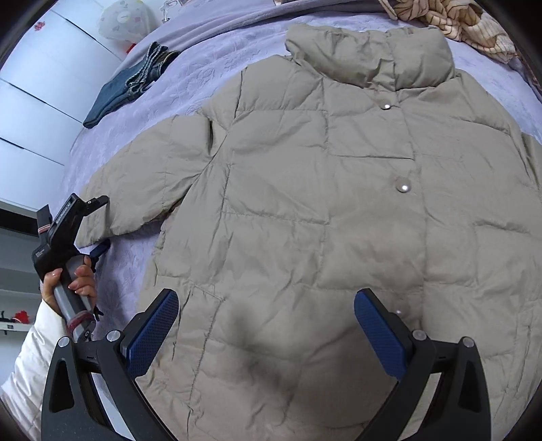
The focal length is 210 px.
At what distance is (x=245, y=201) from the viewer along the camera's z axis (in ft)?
0.65

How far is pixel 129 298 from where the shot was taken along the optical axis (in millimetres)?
256

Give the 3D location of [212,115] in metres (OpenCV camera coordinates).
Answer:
(-0.070, -0.152, 0.236)

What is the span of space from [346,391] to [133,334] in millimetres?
151

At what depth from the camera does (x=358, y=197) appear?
0.16 meters

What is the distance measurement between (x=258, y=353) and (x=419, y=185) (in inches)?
7.96

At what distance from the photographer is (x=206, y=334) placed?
0.18 m

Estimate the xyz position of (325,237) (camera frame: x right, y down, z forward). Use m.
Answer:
(0.049, 0.004, 0.165)

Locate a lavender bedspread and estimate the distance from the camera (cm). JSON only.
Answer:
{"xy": [190, 78], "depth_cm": 31.1}

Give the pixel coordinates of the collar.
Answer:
(369,57)

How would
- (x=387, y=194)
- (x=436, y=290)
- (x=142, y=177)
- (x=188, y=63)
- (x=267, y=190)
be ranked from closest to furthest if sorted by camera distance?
(x=436, y=290) → (x=387, y=194) → (x=267, y=190) → (x=142, y=177) → (x=188, y=63)

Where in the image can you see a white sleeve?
(30,359)

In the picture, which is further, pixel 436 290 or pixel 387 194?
pixel 387 194

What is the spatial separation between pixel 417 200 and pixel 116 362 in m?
0.21

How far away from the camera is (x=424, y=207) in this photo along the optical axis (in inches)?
5.35

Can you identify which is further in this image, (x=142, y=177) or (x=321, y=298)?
(x=142, y=177)

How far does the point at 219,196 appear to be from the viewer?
0.683 ft

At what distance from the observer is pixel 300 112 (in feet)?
0.65

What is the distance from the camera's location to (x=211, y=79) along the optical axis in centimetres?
29.0

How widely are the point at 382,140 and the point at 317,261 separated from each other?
133 mm
